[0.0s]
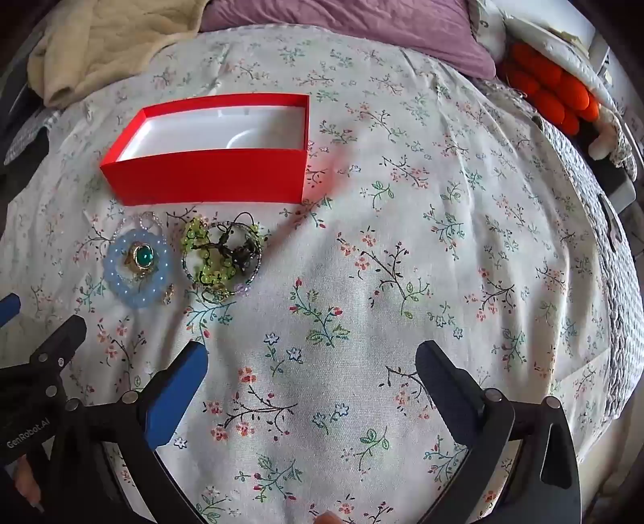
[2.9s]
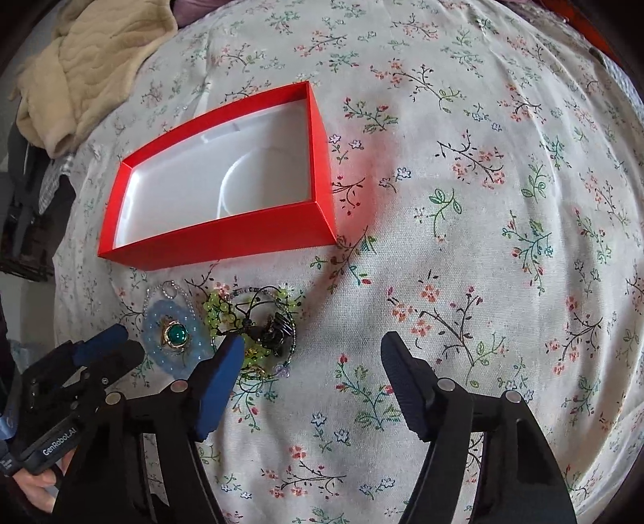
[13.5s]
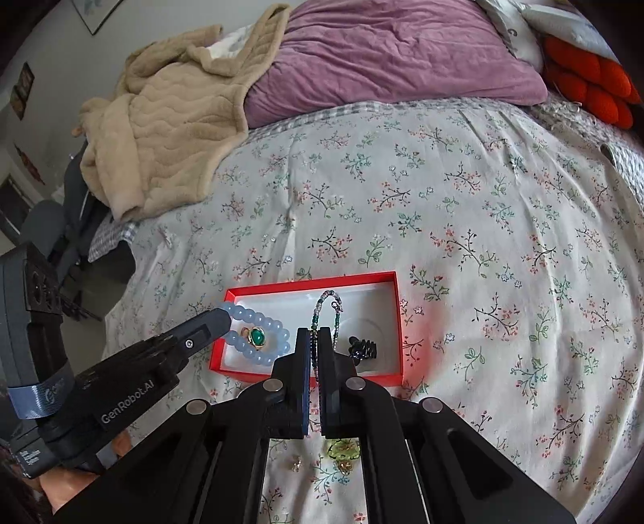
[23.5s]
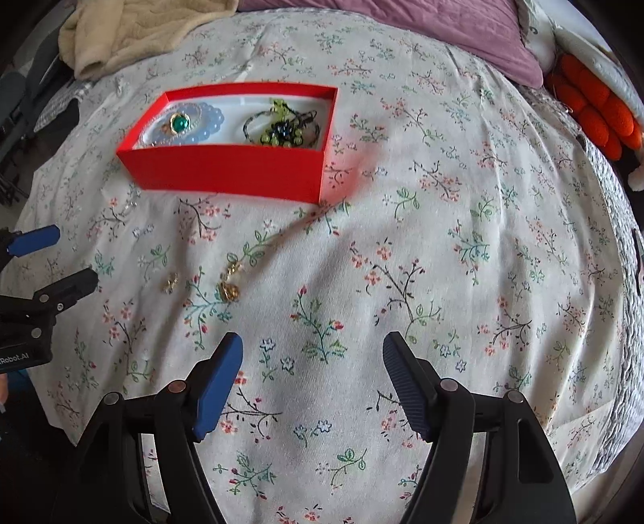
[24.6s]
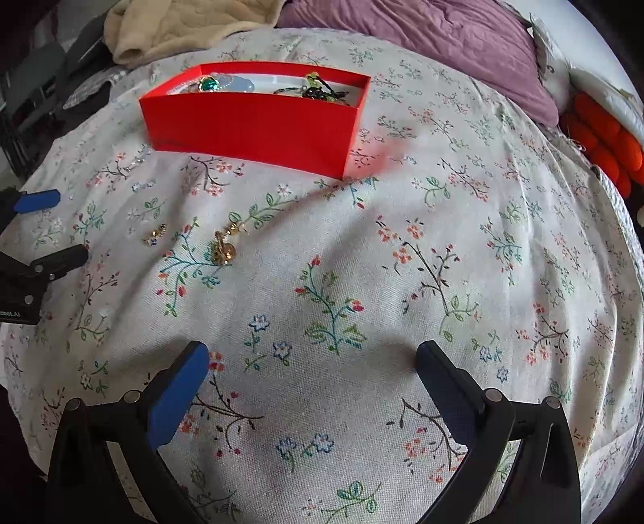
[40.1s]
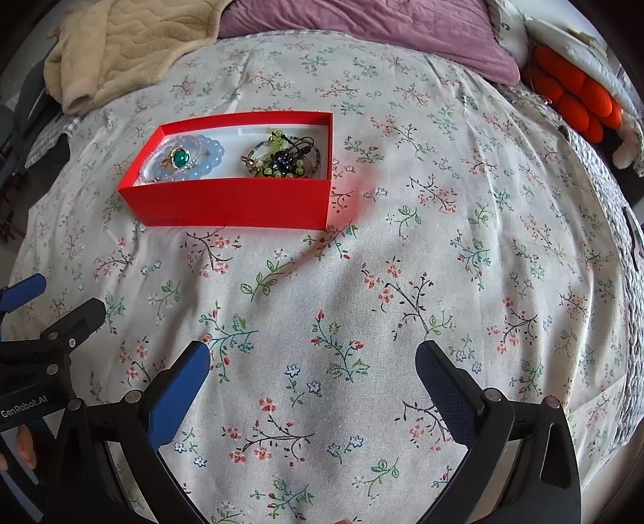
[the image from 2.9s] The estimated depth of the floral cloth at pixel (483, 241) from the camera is 12.7 cm.
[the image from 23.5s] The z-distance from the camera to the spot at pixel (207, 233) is 17.8 cm.
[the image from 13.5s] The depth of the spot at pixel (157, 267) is 48.4 cm.
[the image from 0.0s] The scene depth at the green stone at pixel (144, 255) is 16.9 cm.
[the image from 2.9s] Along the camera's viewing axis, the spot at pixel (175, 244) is 13.6 cm out.
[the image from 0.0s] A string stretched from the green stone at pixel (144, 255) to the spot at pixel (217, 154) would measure 10.2 cm.
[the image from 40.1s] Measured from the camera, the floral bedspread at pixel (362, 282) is 18.0 cm away.
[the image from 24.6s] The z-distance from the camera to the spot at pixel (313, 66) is 16.7 cm.
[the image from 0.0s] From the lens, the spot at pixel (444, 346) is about 16.2 cm away.
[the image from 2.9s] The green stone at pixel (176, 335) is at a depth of 17.2 cm.
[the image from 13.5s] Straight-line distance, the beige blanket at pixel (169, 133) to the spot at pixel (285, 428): 79.2 cm.
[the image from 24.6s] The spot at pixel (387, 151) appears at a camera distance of 18.9 cm.
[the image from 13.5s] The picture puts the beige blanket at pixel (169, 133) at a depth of 55.3 cm.
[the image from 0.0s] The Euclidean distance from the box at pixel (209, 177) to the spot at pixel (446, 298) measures 21.1 cm.
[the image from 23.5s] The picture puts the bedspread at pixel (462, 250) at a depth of 18.1 cm.
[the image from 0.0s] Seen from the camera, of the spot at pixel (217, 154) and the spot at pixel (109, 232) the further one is the spot at pixel (109, 232).
